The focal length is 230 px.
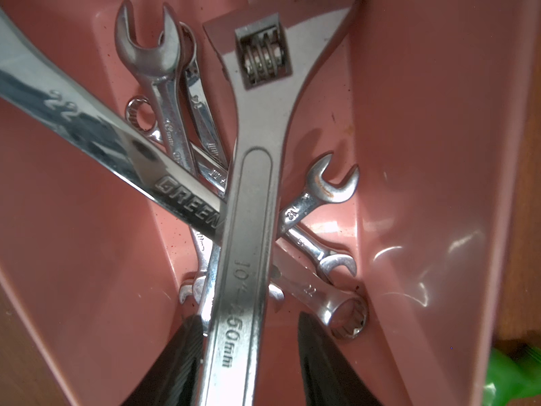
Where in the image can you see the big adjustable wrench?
[248, 228]

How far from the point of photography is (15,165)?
77 millimetres

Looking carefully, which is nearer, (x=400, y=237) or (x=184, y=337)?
(x=184, y=337)

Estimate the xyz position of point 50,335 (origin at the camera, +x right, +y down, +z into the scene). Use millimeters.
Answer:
(-86, 48, 83)

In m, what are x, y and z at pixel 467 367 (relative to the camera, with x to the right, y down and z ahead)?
(0.062, 0.049, 0.077)

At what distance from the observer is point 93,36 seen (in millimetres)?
118

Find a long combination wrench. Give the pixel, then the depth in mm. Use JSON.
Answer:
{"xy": [72, 115], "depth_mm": 69}

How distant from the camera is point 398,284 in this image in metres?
0.115

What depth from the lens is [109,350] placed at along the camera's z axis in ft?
0.352

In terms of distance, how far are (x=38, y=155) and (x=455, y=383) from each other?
0.177 meters

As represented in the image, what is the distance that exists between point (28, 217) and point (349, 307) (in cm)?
17.4

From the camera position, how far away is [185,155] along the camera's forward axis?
0.123m

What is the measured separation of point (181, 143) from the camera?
12.1 centimetres

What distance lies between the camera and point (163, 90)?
11.2 cm

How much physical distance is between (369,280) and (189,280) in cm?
12.4

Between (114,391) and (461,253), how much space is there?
0.155m

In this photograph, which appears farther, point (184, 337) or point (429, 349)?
point (429, 349)

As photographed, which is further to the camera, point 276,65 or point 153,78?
point 153,78

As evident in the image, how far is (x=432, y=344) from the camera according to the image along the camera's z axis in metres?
0.095
